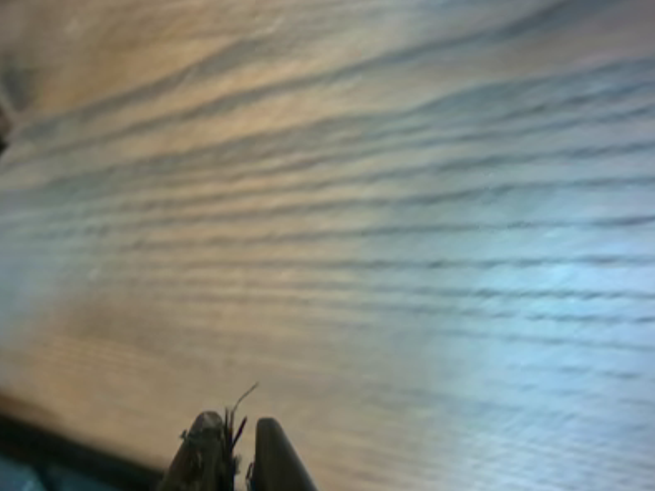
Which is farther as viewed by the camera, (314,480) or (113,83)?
(314,480)

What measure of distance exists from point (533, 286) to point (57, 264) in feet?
0.593

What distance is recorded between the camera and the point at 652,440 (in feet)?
0.504

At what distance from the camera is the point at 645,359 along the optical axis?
0.143 m

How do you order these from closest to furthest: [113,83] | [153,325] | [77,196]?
[113,83]
[77,196]
[153,325]

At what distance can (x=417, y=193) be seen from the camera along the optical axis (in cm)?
14.2

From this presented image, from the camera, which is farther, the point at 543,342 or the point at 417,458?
the point at 417,458

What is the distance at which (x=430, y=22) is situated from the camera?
121 millimetres

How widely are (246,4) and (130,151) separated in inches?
2.55

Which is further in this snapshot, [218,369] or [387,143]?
[218,369]

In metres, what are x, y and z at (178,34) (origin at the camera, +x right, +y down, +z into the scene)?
(-0.041, -0.058, 0.142)

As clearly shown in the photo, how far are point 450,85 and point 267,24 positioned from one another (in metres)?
0.047

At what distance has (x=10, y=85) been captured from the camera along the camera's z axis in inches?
6.86

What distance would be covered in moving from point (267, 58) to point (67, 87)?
2.95 inches

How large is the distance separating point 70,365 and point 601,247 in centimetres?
23.3

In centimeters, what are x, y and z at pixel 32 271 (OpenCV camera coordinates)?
(-13.2, 1.2, 22.5)

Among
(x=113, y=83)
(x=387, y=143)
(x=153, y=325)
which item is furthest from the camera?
(x=153, y=325)

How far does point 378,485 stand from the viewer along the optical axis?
0.207 meters

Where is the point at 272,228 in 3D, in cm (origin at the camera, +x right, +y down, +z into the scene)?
(-1.7, -0.5, 16.4)

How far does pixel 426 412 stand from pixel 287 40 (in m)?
0.121

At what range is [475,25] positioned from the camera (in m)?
0.118

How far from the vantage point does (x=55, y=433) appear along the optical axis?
300mm

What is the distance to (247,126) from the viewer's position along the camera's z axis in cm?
14.9
